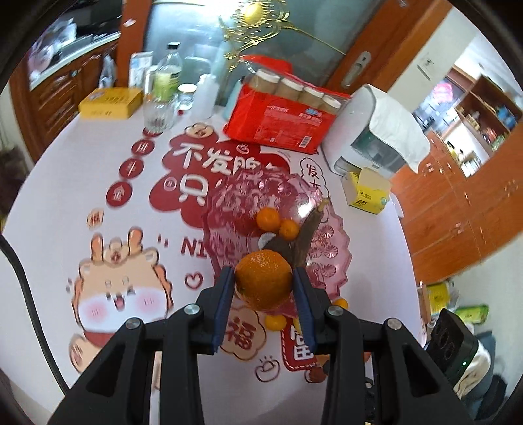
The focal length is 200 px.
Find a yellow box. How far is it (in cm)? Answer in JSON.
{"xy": [367, 191], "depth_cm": 52.2}
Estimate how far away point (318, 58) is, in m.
0.44
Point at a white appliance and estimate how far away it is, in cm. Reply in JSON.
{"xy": [375, 133], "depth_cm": 40.6}
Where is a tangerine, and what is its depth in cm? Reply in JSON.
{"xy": [264, 275], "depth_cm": 11.6}
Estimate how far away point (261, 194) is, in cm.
39.5
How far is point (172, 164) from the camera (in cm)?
39.1
